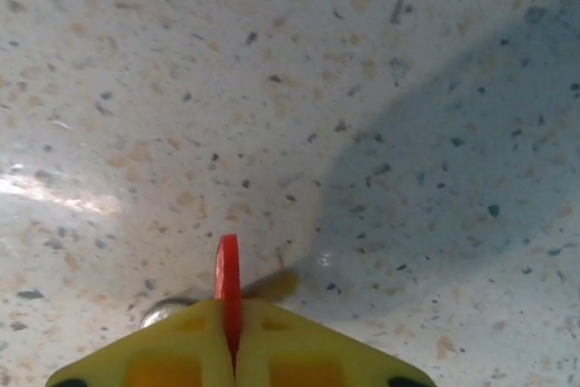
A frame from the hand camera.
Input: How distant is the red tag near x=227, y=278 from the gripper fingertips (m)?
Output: ~0.009 meters
